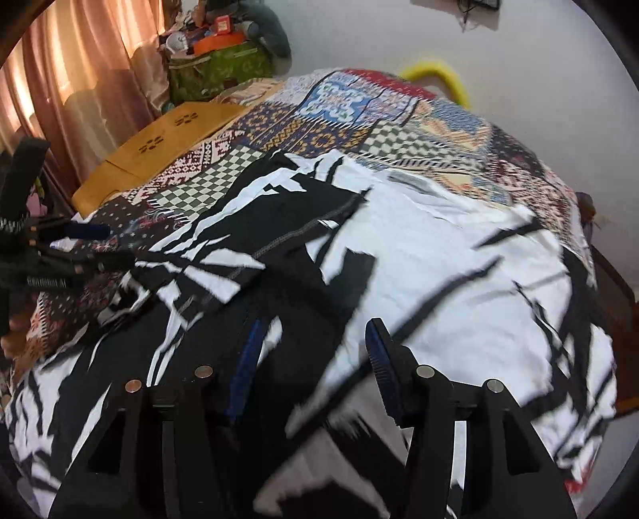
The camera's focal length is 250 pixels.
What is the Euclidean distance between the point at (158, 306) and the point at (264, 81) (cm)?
95 cm
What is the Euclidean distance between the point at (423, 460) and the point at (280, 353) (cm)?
12 cm
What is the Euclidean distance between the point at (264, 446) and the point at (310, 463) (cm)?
3 cm
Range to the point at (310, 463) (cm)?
11 cm
